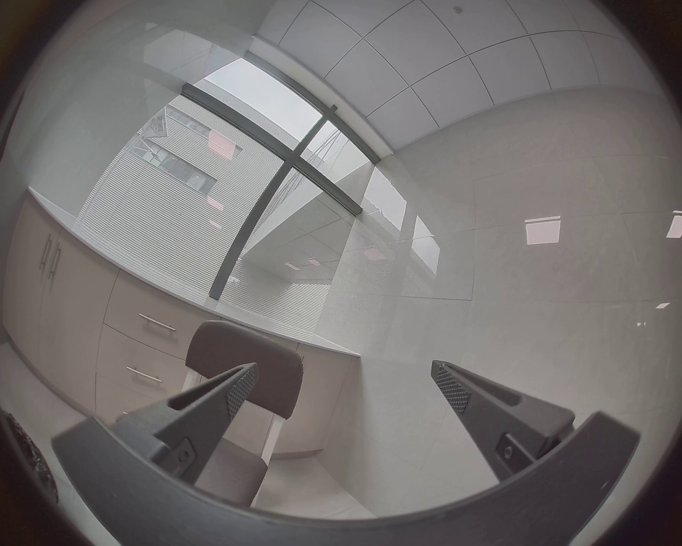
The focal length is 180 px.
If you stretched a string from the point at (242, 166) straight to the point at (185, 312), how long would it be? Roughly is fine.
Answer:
About 1.06 m
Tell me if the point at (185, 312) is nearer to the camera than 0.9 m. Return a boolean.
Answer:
True
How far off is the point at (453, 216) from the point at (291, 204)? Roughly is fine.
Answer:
About 1.10 m
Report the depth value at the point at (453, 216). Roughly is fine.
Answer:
About 0.90 m
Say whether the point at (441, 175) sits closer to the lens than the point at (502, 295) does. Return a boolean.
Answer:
False
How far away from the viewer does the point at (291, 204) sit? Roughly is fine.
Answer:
About 1.31 m
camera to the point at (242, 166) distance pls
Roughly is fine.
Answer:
About 1.08 m
